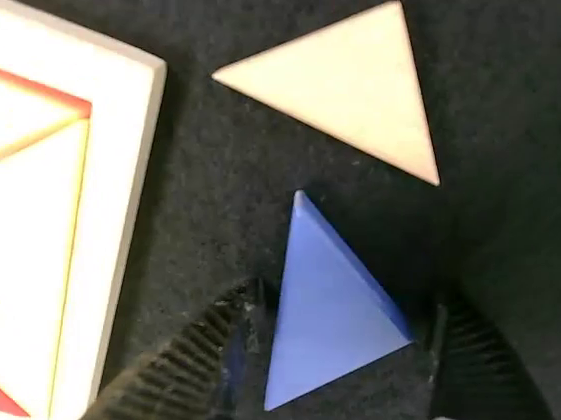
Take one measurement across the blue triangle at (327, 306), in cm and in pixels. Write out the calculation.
Physical size ≈ 3.1 cm
Edge pixels: (280, 300), (403, 318)
Size in the image = sqrt((403 - 280)^2 + (318 - 300)^2) = 124 px
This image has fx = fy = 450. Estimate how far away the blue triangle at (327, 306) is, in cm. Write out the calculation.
Distance from the camera = focal length * physical size / size in the image = 450 * 3.1 / 124 = 11.2 cm
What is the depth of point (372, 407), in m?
0.136
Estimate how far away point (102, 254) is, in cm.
10.7
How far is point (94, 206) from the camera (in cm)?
10.0
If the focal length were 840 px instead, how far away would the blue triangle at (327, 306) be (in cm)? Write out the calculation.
Distance from the camera = focal length * physical size / size in the image = 840 * 3.1 / 124 = 21.0 cm
